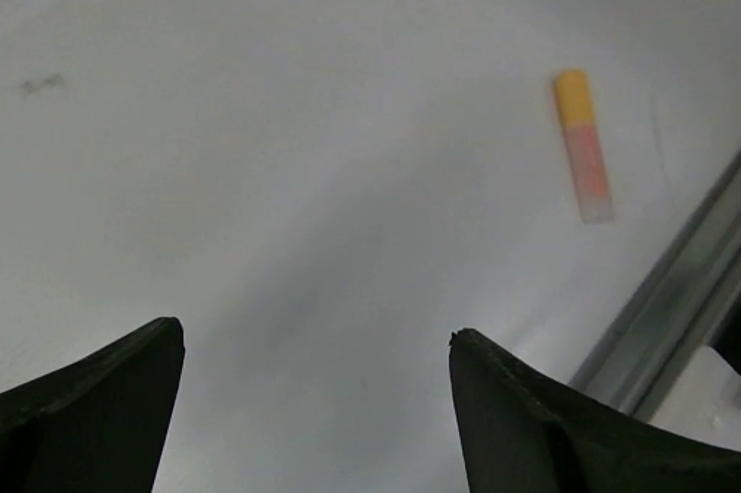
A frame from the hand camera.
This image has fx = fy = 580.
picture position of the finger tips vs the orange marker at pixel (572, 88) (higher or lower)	lower
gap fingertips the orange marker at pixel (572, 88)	14.5 inches
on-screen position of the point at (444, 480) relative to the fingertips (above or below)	below
